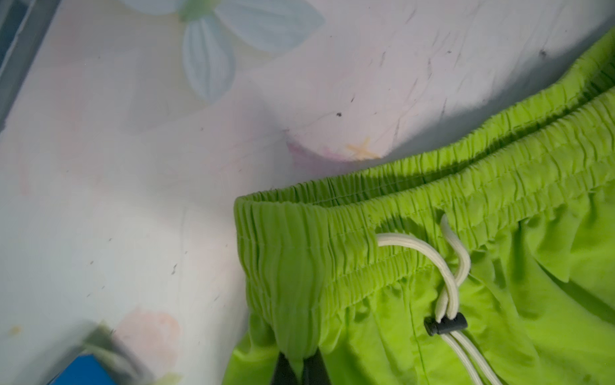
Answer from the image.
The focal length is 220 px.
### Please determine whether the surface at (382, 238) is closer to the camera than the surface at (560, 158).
Yep.

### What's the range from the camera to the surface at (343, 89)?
14.9 centimeters.

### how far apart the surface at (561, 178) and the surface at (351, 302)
15.5 centimeters.

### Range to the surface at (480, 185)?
14.6 centimeters.

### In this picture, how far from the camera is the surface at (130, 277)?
12.5 centimeters.

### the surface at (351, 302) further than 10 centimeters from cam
Yep.

